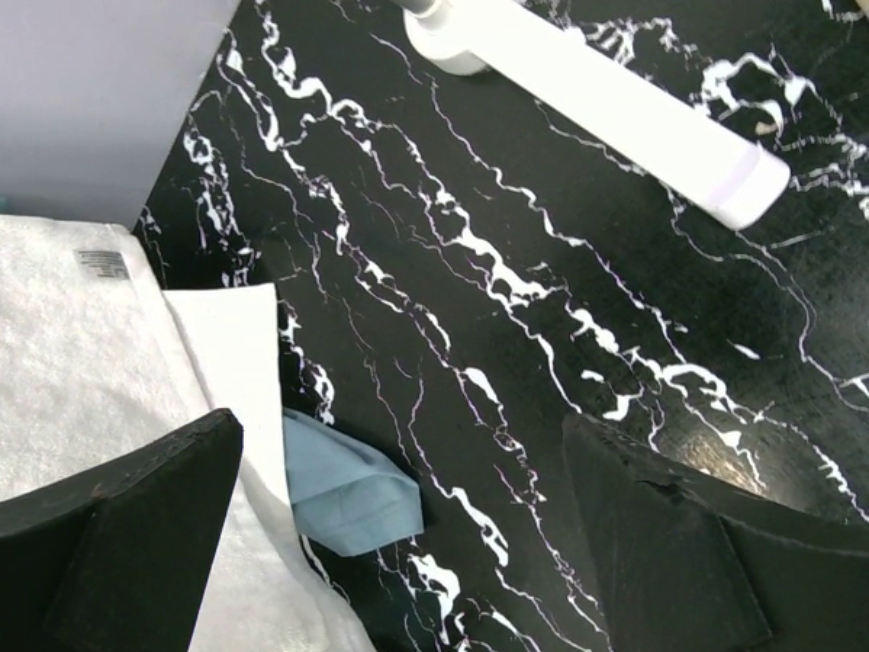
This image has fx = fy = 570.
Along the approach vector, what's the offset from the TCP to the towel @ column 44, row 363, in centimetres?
It's 13.4 centimetres.
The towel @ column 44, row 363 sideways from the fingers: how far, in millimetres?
222 millimetres to the left, approximately.
